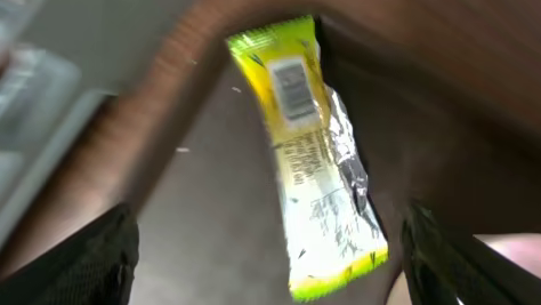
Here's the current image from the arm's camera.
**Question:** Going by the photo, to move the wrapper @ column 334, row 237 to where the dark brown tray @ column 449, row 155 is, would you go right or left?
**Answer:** right

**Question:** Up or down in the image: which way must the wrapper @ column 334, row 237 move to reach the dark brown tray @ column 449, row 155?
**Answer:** up

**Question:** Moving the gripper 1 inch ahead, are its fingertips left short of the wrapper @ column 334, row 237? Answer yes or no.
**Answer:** Yes

